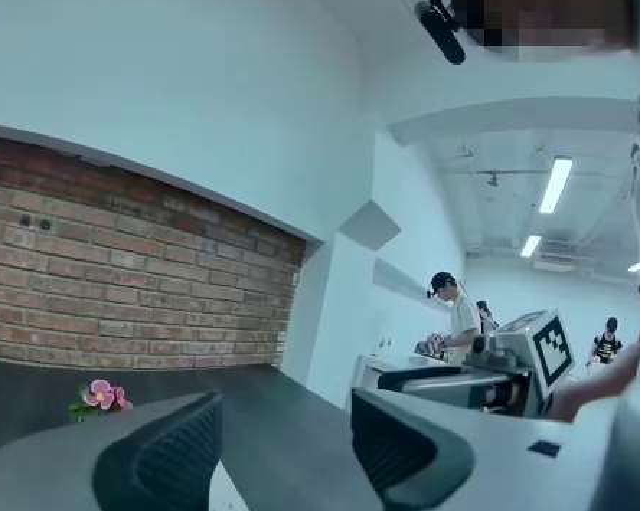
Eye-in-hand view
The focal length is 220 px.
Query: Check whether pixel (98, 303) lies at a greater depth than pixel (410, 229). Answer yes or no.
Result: no
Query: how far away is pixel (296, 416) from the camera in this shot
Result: 0.580 m
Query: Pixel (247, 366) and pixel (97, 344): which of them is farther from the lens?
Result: pixel (247, 366)
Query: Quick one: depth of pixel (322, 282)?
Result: 1.042 m
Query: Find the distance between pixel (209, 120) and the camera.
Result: 0.627 m
